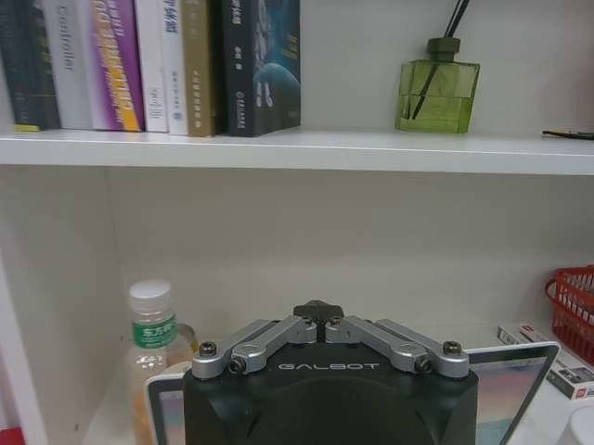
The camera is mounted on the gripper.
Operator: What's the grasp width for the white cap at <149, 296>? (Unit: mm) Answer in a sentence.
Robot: The width of the white cap at <149, 296> is 35 mm.
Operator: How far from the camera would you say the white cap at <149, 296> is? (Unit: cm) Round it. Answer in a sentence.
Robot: From where the picture was taken, the white cap at <149, 296> is about 32 cm away.
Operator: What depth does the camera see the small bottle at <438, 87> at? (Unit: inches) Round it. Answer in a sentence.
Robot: The range from the camera to the small bottle at <438, 87> is 18 in.
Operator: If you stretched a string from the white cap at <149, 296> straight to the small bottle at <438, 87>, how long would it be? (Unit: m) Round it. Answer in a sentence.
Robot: The Euclidean distance from the white cap at <149, 296> to the small bottle at <438, 87> measures 0.41 m.
